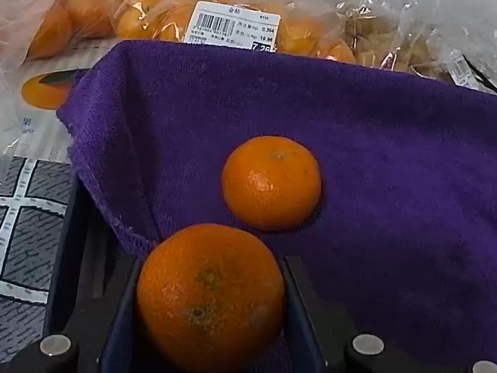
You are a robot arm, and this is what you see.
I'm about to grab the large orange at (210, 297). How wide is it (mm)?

About 36 millimeters.

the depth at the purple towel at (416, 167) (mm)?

About 209 millimeters.

